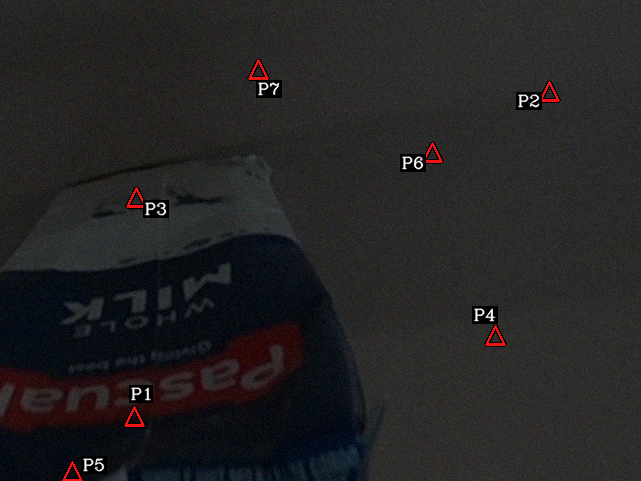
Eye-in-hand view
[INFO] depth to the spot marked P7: 28.1 cm
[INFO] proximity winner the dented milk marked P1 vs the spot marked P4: The dented milk marked P1
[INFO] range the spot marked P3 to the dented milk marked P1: 13.4 cm
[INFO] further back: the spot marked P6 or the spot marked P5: The spot marked P6
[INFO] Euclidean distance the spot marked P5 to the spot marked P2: 21.8 cm
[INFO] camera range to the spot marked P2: 29.7 cm
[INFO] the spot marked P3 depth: 26.7 cm
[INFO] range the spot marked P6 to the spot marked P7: 6.5 cm
